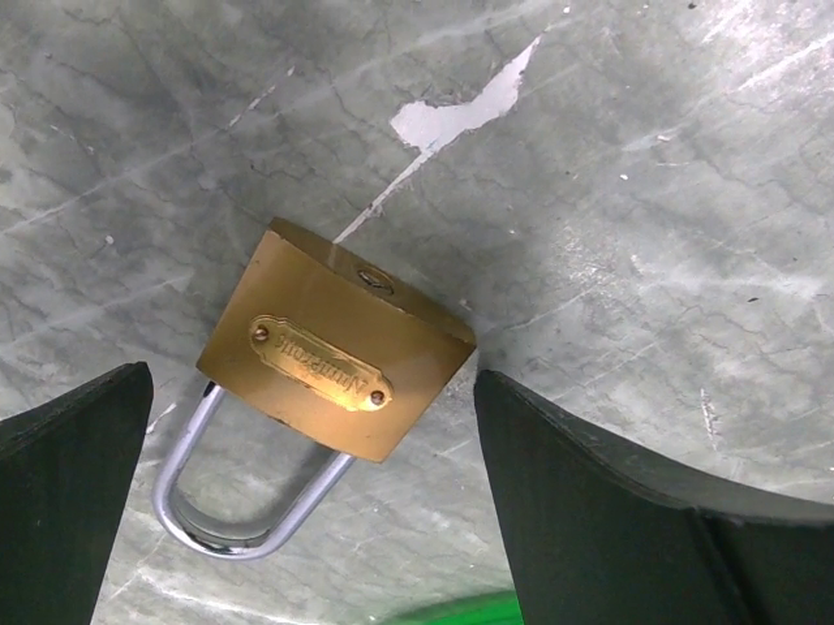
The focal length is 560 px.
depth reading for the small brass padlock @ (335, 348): 5 inches
